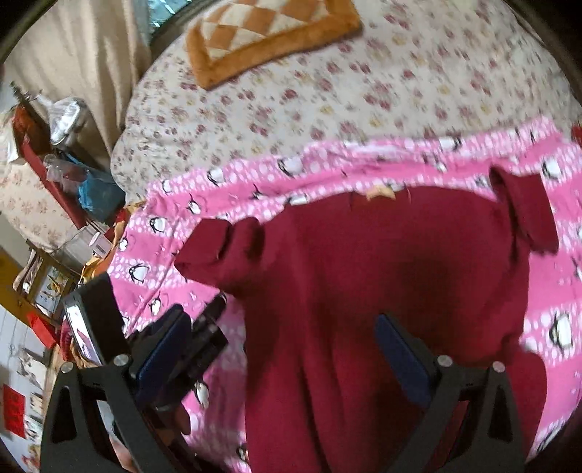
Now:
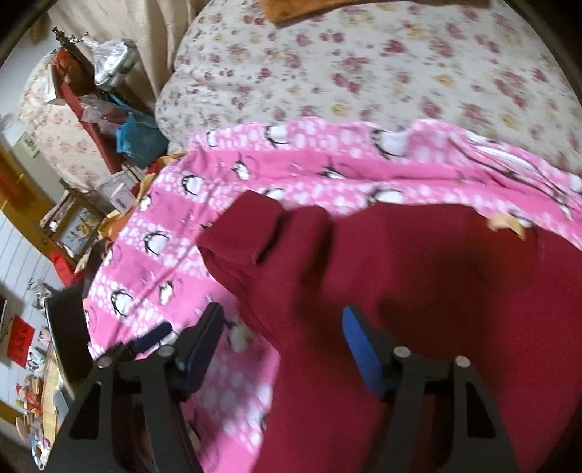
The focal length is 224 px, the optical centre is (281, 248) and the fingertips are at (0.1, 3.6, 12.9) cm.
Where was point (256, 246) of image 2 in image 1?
[216, 248]
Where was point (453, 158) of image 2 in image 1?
[336, 163]
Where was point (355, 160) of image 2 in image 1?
[271, 182]
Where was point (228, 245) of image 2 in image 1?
[197, 252]
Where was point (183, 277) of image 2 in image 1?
[167, 291]
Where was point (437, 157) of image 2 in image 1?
[325, 166]
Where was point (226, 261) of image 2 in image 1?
[197, 265]
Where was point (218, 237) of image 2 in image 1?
[189, 249]
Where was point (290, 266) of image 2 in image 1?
[240, 251]
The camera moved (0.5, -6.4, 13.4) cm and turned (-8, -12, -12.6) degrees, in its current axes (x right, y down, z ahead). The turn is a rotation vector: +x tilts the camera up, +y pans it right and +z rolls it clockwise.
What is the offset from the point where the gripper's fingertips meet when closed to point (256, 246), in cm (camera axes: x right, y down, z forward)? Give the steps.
Match in image 1: (216, 248)
Lens distortion: small
With the camera's turn undone = (216, 248) rotated by (8, 12, 12.6) degrees = (269, 208)
Parallax in y = 208 - 246 = -38 px
Pixels from centre = 208 - 248 = -40 px
Depth = (focal length * move down - pixels from centre * move ahead) / parallax = (224 * (-6.4) - (-40) * 13.4) / (-38) = (-1433.6 - (-536)) / (-38) = -897.6 / (-38) = 23.6 cm
Right of the camera = (x - centre x) * depth / focal length = (256 - 281) * 23.6 / 224 = -2.6 cm
Down from the camera = (y - centre y) * depth / focal length = (246 - 248) * 23.6 / 224 = -0.2 cm
From the fingertips = (right, down, depth) - fingertips = (-2.6, -0.2, 23.6) - (0.1, 3.6, 12.9) = (-2.7, -3.8, 10.7) cm
Is that point where the fingertips would close? no
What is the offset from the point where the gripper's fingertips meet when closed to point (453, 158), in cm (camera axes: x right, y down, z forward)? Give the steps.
Match in image 1: (336, 163)
Lens distortion: too large to triangulate
Depth ~ 19.7 cm
Right of the camera ~ 21.3 cm
Down from the camera ~ -11.1 cm
From the fingertips = (right, down, depth) - fingertips = (21.3, -11.1, 19.7) - (0.1, 3.6, 12.9) = (21.2, -14.7, 6.8) cm
Is that point where the fingertips would close? no
